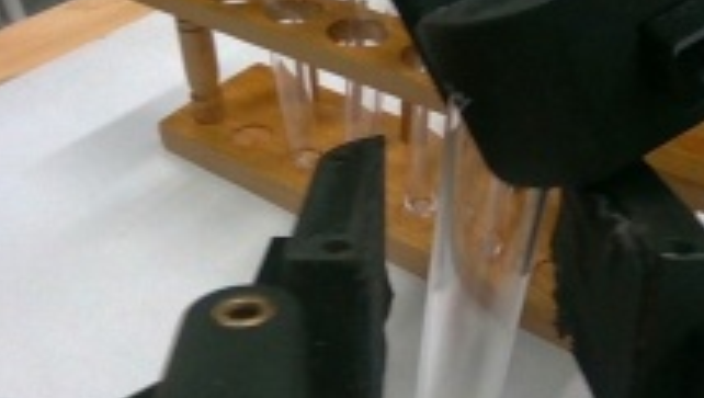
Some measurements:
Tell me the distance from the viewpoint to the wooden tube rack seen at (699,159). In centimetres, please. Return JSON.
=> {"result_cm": 18.8}
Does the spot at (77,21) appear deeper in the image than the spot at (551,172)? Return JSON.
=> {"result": true}
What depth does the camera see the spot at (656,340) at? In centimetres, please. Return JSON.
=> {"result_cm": 7.0}
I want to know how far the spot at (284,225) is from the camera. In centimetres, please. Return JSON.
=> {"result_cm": 30.0}
